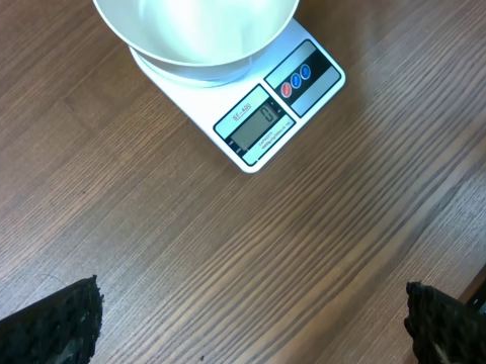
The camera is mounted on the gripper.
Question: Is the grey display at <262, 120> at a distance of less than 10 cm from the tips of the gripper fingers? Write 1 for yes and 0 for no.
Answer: 0

